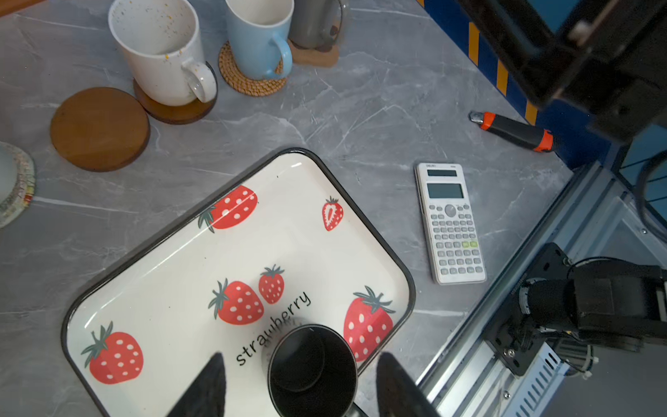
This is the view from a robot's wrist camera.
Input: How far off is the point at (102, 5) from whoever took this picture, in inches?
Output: 15.0
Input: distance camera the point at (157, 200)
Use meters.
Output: 0.334
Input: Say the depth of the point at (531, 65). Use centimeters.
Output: 12.0
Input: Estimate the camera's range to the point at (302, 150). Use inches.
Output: 15.4
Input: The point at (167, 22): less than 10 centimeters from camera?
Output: no
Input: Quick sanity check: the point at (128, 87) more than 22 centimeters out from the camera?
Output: yes
